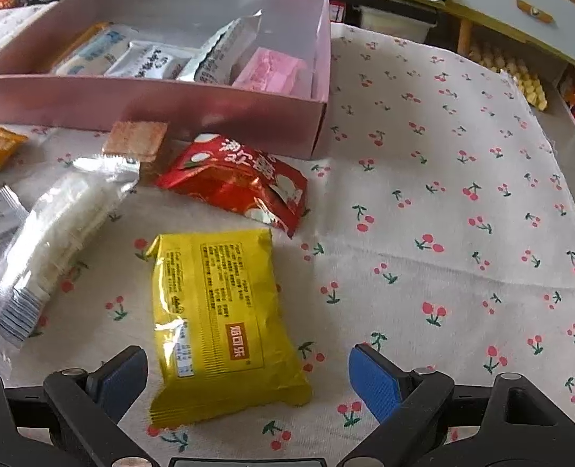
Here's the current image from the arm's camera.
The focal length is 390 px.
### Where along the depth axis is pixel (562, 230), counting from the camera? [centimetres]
approximately 22.7 centimetres

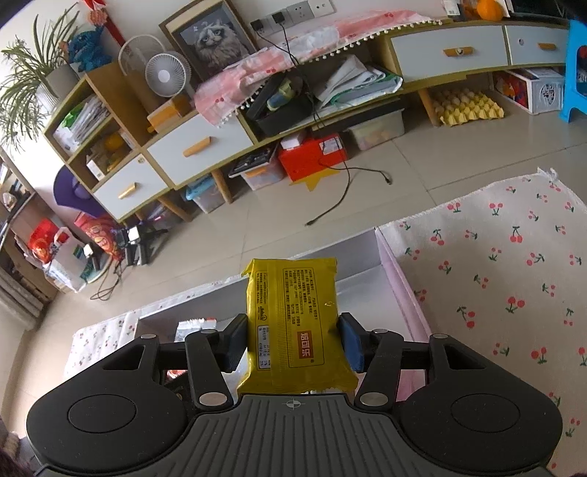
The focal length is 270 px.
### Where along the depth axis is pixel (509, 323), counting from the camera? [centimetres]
approximately 14.6 centimetres

